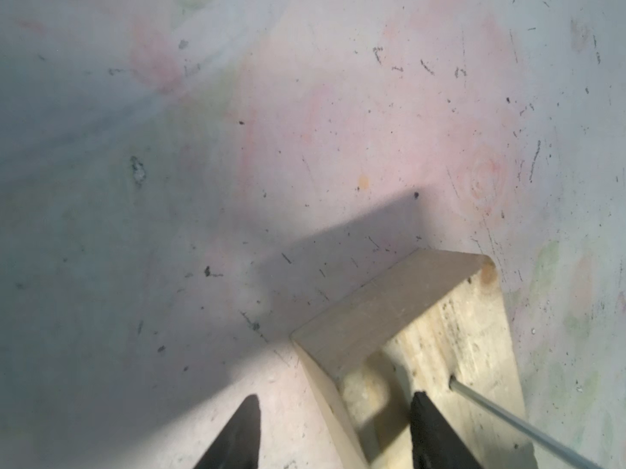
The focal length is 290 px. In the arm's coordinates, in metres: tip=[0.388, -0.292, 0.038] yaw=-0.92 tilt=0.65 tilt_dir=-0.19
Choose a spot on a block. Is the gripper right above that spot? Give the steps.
Block: at (421, 325)
Where the gripper would land: (333, 399)
Gap right in the image ≈ 0.024 m
Gap up in the image ≈ 0.023 m
Image right, in the arm's axes = (cos(yaw), sin(yaw)) = (cos(-0.92), sin(-0.92)) = (0.606, -0.796)
Image up, in the arm's axes = (-sin(yaw), cos(yaw)) = (0.796, 0.606)
Move = gap right × image right + gap up × image up = 0.024 × (0.606, -0.796) + 0.023 × (0.796, 0.606) = (0.033, -0.005) m
Goal = tip + move = (0.388, -0.292) + (0.033, -0.005) = (0.421, -0.297) m
Length of the move = √(0.033² + (-0.005)²) = 0.033 m
Lined up (within 0.02 m)? 0.033 ≥ 0.02, so no
